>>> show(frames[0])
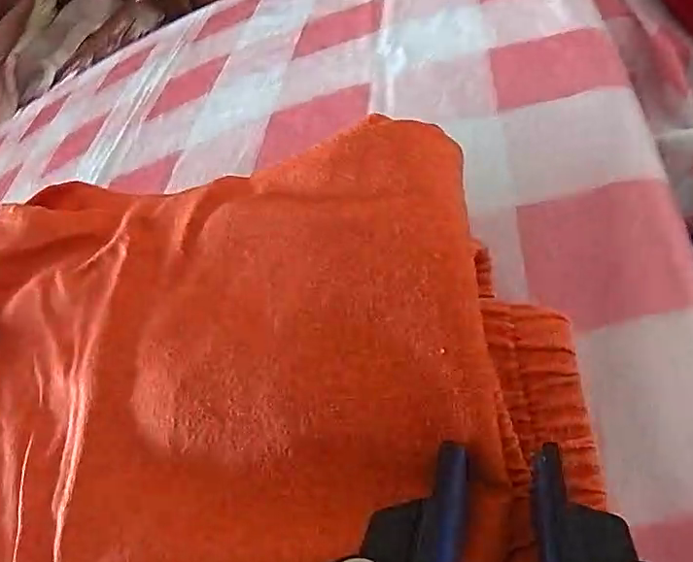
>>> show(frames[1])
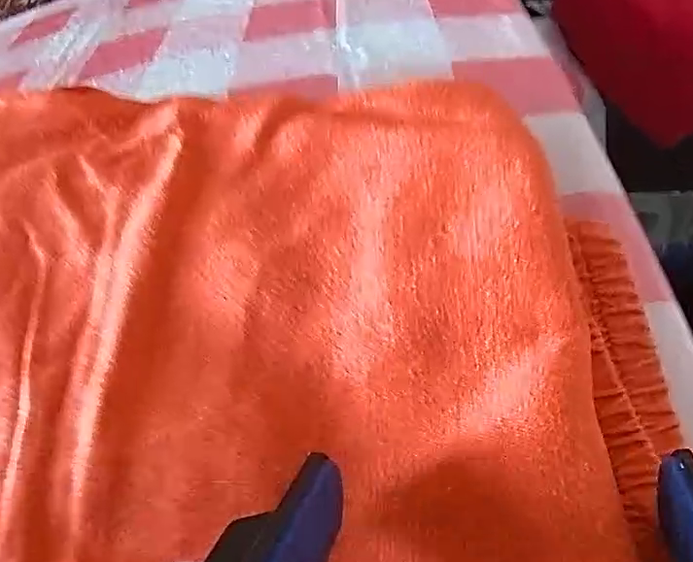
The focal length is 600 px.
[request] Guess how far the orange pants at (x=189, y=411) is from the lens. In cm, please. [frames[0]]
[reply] It's about 15.1 centimetres away.
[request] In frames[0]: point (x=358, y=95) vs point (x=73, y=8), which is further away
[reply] I'd go with point (x=73, y=8).
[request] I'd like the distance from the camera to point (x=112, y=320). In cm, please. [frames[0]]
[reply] Somewhere near 18.4 centimetres.
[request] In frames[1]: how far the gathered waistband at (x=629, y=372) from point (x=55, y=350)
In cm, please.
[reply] 16.2 centimetres or so.
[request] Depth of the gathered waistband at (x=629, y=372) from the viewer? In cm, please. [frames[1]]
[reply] Somewhere near 13.4 centimetres.
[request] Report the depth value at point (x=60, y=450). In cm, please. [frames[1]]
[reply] Approximately 14.8 centimetres.
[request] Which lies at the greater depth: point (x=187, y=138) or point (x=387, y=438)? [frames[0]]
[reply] The farther one is point (x=187, y=138).
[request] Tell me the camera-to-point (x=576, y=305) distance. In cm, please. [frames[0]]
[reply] 16.1 centimetres, roughly.
